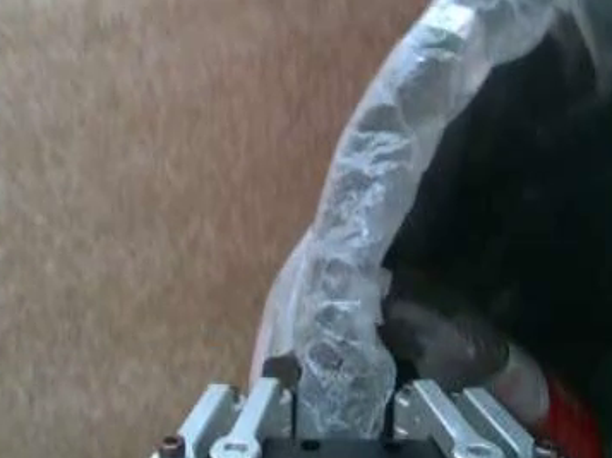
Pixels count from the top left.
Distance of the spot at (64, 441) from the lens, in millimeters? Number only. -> 483
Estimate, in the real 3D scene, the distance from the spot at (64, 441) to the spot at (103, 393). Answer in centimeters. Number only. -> 4.4
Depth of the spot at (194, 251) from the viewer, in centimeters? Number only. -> 49.5
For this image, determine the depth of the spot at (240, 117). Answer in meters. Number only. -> 0.505
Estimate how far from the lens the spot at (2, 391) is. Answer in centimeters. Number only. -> 49.3
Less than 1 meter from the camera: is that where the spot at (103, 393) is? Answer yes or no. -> yes
